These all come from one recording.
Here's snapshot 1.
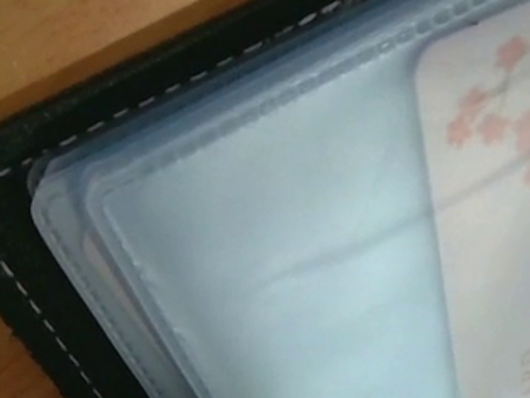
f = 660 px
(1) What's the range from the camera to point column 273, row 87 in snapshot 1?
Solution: Roughly 6.5 cm from the viewpoint.
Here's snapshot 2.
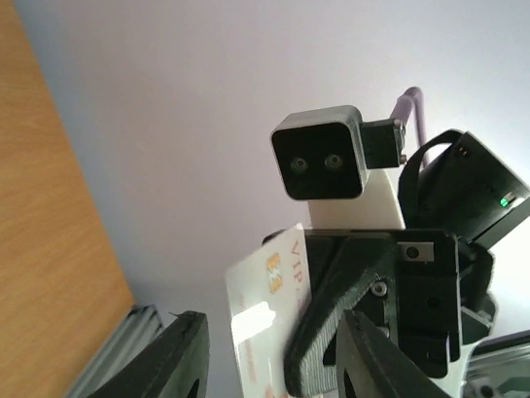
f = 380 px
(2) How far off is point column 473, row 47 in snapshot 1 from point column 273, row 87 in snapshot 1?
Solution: Straight line: 2.0 cm.
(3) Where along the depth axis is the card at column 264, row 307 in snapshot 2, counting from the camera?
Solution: I'd say 11.8 cm.
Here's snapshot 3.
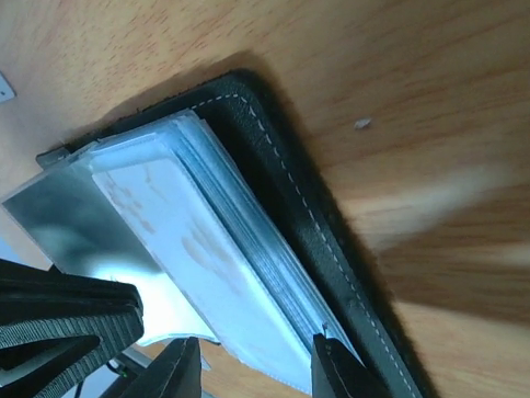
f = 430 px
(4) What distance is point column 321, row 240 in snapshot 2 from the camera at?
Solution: 18.4 cm.
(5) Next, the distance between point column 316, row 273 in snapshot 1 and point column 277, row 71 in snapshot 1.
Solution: Close to 2.3 cm.
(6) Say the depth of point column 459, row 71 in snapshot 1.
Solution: Somewhere near 6.9 cm.
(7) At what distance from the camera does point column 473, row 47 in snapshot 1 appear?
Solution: It's roughly 6.8 cm from the lens.
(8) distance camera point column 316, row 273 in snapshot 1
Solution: I'd estimate 7.4 cm.
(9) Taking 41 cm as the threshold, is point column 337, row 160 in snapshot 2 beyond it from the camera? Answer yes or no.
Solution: no
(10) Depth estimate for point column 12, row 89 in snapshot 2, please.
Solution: It's roughly 54.3 cm from the lens.
